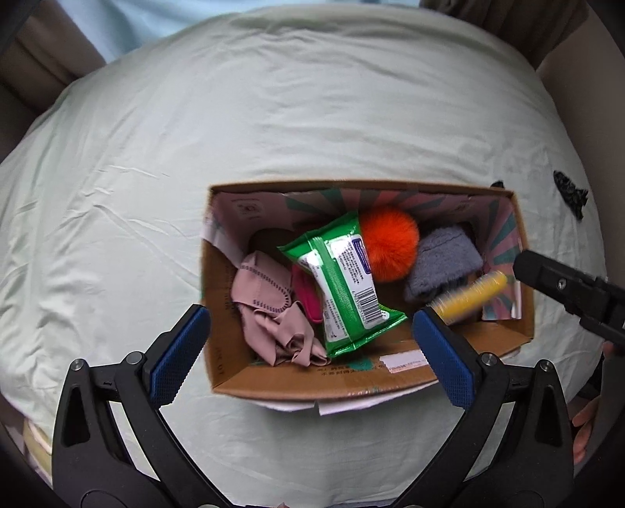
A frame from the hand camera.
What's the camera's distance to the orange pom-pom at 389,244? Around 199 mm.
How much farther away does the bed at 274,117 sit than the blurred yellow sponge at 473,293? Around 124 mm.
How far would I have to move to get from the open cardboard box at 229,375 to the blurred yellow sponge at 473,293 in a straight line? Around 229 mm.
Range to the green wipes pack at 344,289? Around 188 mm.
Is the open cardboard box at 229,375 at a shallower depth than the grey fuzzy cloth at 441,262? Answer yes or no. Yes.
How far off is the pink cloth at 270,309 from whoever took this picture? Around 215 mm.
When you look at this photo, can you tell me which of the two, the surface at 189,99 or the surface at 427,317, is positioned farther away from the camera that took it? The surface at 189,99.
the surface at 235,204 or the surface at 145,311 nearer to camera The surface at 235,204.
